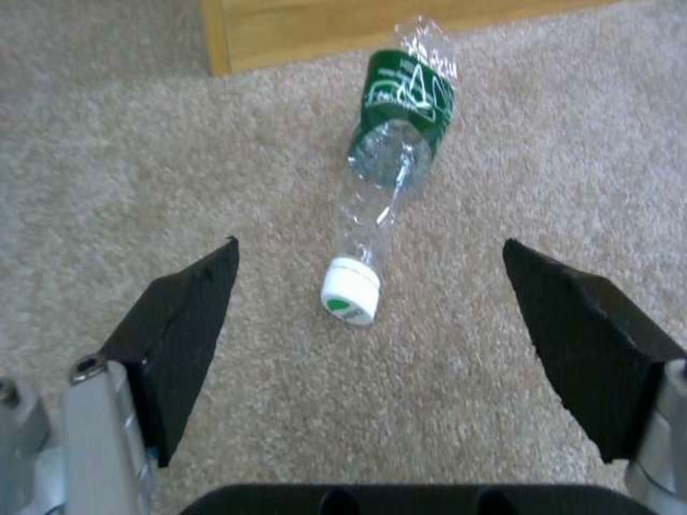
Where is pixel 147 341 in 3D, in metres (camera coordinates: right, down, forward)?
(-0.043, 0.014, 0.075)

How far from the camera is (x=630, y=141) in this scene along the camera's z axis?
31.7 centimetres

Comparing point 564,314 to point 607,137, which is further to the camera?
point 607,137

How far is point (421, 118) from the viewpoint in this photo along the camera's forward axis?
0.22 metres

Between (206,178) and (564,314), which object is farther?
(206,178)

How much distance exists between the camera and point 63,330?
0.20 meters

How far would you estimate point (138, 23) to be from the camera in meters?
0.33

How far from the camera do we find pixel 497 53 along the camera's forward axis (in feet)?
1.20

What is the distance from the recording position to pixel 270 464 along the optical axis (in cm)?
17.4

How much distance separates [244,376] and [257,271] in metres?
0.05

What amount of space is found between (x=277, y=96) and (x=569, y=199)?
25.3 cm

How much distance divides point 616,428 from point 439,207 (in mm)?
193

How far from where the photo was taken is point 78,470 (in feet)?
0.19

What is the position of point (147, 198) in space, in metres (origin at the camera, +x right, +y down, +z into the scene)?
(-0.138, -0.032, 0.242)

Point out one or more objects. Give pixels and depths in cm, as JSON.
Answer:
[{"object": "bottle", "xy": [389, 187], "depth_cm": 20.4}]

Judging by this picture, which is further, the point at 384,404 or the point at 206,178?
the point at 206,178

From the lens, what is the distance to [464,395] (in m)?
0.20
